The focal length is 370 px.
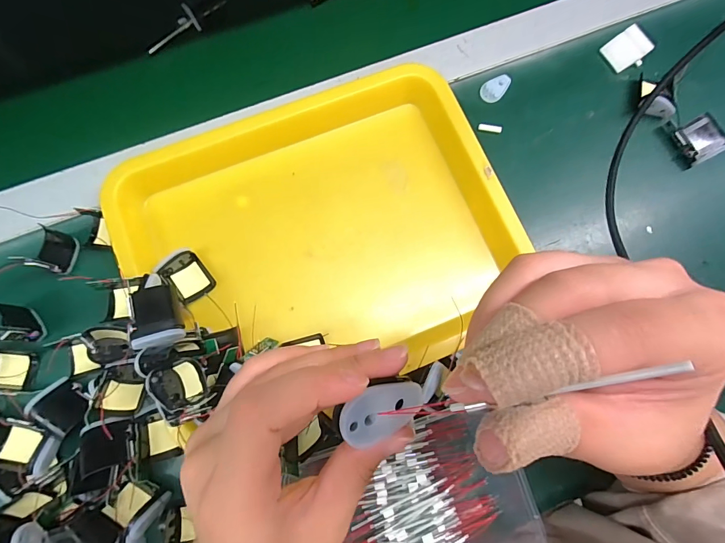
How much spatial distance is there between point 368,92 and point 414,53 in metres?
0.079

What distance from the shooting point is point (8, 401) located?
30.0cm

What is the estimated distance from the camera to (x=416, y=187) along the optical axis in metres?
0.365

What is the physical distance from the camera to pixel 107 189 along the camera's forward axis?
326mm

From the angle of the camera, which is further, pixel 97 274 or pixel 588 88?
pixel 588 88

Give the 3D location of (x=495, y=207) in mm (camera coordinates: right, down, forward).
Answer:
(118, -57, 331)

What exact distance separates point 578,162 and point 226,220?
1.151ft

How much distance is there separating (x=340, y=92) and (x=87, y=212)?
0.260 m

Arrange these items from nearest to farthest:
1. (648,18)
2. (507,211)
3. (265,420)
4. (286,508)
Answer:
(265,420), (286,508), (507,211), (648,18)

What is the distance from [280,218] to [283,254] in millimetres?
35

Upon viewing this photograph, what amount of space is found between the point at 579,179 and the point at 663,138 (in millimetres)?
102

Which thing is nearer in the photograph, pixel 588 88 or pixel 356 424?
pixel 356 424

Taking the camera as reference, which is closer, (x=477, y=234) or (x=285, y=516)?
(x=285, y=516)

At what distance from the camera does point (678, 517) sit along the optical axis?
0.705ft

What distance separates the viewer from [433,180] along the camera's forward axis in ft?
1.194

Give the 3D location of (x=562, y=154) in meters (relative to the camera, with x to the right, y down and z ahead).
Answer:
(0.201, -0.117, 0.377)

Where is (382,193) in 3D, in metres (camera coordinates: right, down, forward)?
(0.019, -0.076, 0.365)

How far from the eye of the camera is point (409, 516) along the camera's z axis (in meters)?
0.294

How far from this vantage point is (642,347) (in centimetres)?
9.0

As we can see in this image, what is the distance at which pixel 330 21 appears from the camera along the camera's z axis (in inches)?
17.41

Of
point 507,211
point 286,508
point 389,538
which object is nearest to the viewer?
point 286,508

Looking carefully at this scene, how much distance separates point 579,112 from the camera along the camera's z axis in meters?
0.386

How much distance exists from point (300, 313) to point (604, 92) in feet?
1.264
